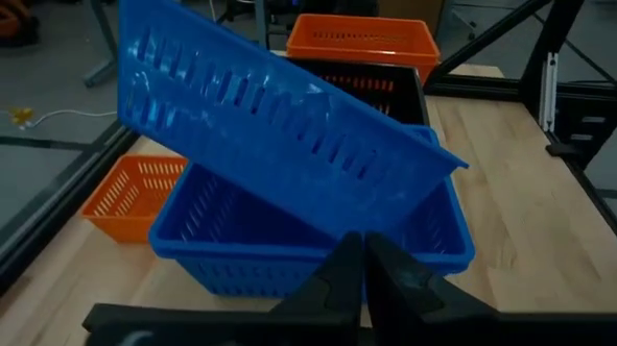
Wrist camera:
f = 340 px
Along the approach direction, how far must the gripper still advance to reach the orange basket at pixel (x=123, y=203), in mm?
Around 302 mm to go.

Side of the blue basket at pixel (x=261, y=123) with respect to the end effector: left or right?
Easy: left.

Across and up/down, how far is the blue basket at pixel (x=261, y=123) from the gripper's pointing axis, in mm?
Move 42 mm to the left and 34 mm up.

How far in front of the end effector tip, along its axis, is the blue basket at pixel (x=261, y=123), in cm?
About 4.5 cm, forward only.

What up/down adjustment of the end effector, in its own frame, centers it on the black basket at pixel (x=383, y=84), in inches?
It's 1.6 in up.

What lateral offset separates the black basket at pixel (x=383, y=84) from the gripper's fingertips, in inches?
1.4 in to the right, more or less.

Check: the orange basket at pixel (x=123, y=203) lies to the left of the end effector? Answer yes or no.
Yes.

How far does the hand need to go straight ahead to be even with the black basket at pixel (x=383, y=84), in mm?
252 mm more.

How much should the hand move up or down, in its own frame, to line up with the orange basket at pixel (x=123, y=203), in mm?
Move 107 mm down.

